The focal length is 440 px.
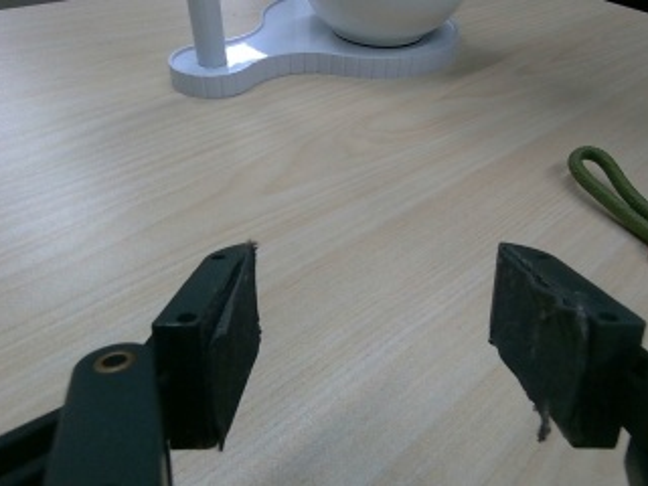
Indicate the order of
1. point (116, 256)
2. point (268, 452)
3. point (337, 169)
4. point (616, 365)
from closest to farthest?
point (616, 365), point (268, 452), point (116, 256), point (337, 169)

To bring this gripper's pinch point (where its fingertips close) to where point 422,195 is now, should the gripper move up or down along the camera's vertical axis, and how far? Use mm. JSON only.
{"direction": "up", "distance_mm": 32}

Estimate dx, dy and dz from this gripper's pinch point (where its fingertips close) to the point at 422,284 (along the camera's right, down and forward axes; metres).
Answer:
(0.028, 0.010, 0.070)

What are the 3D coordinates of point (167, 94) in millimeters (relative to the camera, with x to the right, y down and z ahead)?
(-103, -98, 294)

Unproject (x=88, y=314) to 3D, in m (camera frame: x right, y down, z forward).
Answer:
(-0.088, 0.027, 0.167)

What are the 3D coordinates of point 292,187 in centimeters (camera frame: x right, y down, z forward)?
(-1.6, -2.9, 22.7)

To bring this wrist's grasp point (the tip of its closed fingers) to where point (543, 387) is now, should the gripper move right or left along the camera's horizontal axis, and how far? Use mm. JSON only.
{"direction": "right", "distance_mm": 27}

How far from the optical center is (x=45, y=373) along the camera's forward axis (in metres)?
0.150

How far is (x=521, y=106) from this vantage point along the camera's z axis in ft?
0.995

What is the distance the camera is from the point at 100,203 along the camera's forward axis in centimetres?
21.3

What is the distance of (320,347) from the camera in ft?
0.526

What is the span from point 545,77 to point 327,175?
0.224m

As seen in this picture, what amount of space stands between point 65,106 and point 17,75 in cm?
6.2

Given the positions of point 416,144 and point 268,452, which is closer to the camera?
point 268,452

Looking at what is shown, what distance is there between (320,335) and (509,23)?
40.8 centimetres

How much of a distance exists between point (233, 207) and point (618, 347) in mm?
176

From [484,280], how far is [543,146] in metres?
0.128

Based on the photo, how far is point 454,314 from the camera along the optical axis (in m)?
0.173

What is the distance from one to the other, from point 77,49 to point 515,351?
37.6cm

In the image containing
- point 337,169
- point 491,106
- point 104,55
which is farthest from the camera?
point 104,55

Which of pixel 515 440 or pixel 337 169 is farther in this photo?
pixel 337 169

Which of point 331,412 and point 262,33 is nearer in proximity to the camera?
point 331,412

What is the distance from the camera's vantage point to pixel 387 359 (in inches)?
6.21

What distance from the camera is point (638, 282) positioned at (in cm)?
18.8

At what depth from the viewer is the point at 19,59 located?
0.322m

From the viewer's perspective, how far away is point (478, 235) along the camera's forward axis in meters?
0.206

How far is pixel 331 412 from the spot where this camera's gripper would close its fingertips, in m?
0.058
